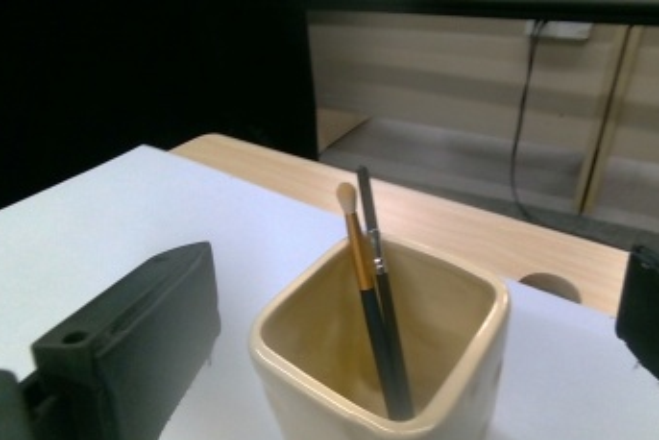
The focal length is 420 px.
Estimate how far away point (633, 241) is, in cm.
136.3
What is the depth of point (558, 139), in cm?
136.1
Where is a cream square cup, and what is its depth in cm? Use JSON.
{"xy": [310, 350], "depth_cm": 19.6}
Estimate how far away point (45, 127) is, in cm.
77.7
